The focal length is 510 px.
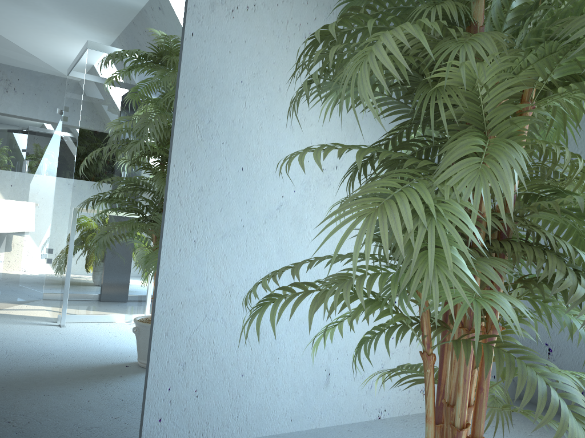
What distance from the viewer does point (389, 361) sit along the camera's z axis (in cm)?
244

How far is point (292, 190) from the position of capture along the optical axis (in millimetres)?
2120

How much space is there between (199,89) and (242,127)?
22cm

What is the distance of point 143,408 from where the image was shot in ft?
6.02

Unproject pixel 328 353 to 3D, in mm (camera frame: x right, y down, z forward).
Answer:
(158, 596, 2245)

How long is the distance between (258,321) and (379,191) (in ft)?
1.30

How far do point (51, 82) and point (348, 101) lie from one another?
96 centimetres

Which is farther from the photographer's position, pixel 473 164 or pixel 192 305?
pixel 192 305

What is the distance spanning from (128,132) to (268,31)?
0.70 metres

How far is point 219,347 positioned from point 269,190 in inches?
25.6

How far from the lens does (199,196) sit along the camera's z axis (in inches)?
75.0

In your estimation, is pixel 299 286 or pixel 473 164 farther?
pixel 299 286

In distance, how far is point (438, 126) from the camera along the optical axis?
4.01 ft

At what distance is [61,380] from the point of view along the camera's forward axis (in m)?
1.69

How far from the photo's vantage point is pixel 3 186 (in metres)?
1.58

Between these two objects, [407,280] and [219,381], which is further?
[219,381]

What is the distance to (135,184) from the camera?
70.6 inches

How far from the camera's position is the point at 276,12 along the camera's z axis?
2049 mm

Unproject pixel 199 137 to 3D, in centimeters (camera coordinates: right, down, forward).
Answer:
(-35, -30, 190)

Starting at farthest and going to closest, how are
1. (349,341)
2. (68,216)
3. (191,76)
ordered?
(349,341)
(191,76)
(68,216)

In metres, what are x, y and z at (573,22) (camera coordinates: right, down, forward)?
(0.44, -0.31, 0.79)

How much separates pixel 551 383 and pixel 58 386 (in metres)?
1.49

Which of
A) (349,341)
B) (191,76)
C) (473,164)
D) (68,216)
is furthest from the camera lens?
(349,341)
